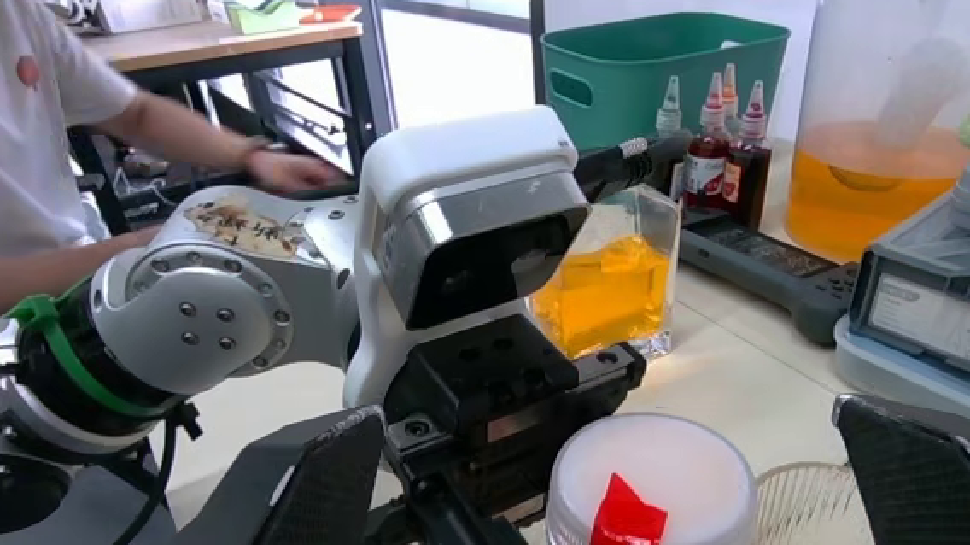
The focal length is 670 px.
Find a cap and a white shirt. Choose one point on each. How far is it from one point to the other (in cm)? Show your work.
Cap: at (651, 509), depth ≈ 12.6 cm
White shirt: at (58, 86), depth ≈ 88.4 cm
Gap in the image plane ≈ 78.5 cm
Depth gap = 88.4 - 12.6 = 75.8 cm
Total distance = sqrt(gap in the image plane^2 + depth gap^2) = sqrt(78.5^2 + 75.8^2) = 109.1 cm
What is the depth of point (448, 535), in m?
0.167
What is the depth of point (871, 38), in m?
0.503
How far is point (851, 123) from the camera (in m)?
0.542
